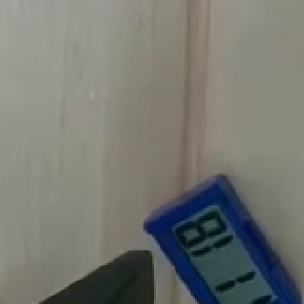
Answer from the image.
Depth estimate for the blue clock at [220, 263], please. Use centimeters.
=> 23.1 cm
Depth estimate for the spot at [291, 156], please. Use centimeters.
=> 22.8 cm
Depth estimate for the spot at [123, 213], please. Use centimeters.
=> 25.1 cm
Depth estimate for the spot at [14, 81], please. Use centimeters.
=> 25.0 cm
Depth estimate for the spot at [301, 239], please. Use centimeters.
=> 23.4 cm
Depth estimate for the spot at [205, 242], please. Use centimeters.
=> 23.1 cm
